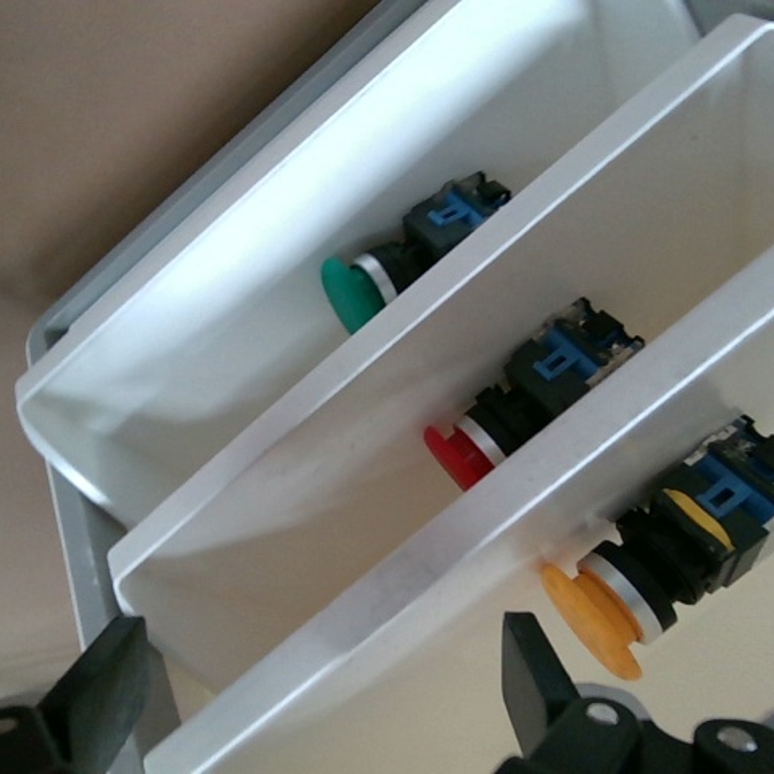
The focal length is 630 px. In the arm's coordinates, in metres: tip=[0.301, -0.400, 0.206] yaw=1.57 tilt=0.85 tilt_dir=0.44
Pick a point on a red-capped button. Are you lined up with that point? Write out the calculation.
Red-capped button: at (455, 457)
Going straight down, the gripper lands at: (325, 630)
Error right in the picture ≈ 0.065 m
Error up in the picture ≈ -0.011 m (measured parallel to the ground, though from here the point appears above the landing spot)
Picture right, in the arm's axes = (cos(yaw), sin(yaw)) = (cos(1.57), sin(1.57)) = (0.001, 1.000)
Picture up, in the arm's axes = (-sin(yaw), cos(yaw)) = (-1.000, 0.001)
Move = error right × picture right + error up × picture up = 0.065 × (0.001, 1.000) + (-0.011) × (-1.000, 0.001) = (0.011, 0.065) m
New position = tip + move = (0.301, -0.400) + (0.011, 0.065) = (0.312, -0.335) m
Length of the move = √(0.011² + 0.065²) = 0.066 m
Lined up (within 0.02 m)? 0.066 ≥ 0.02, so no
